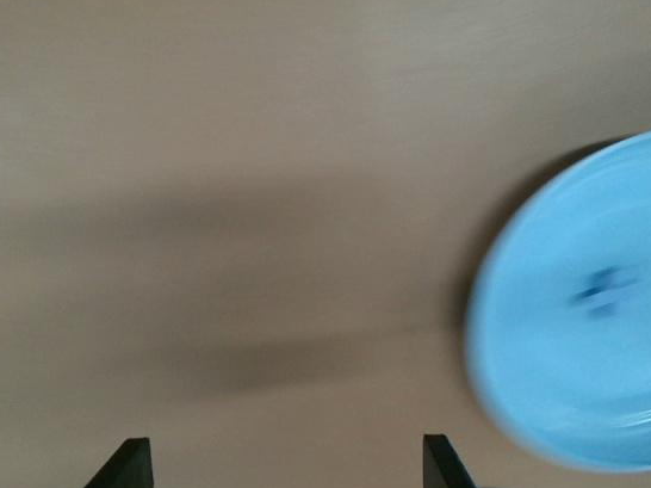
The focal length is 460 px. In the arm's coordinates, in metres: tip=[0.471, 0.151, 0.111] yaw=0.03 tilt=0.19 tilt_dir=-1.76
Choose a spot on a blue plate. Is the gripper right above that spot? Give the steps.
Blue plate: pixel (581, 325)
Going straight down, the gripper lands at: (304, 320)
Error right in the picture ≈ 0.160 m
Error up in the picture ≈ -0.001 m
Picture right, in the arm's axes = (cos(yaw), sin(yaw)) = (cos(0.03), sin(0.03)) = (1.000, 0.030)
Picture up, in the arm's axes = (-sin(yaw), cos(yaw)) = (-0.030, 1.000)
Move = error right * picture right + error up * picture up = 0.160 * (1.000, 0.030) + (-0.001) * (-0.030, 1.000) = (0.160, 0.004) m
Target = tip + move = (0.471, 0.151) + (0.160, 0.004) = (0.631, 0.155) m
Distance to move = sqrt(0.160^2 + 0.004^2) = 0.160 m
Lined up (within 0.02 m)? 0.160 >= 0.02, so no
